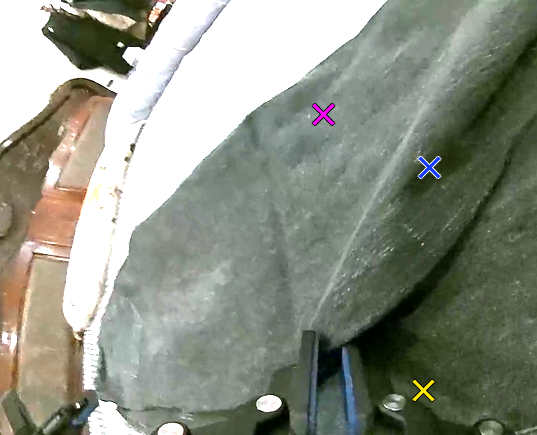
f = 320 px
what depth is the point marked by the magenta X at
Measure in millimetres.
192 mm
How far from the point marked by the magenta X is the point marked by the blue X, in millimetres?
91 mm
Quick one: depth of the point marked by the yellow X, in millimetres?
100 mm
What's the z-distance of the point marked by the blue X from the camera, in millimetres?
119 mm
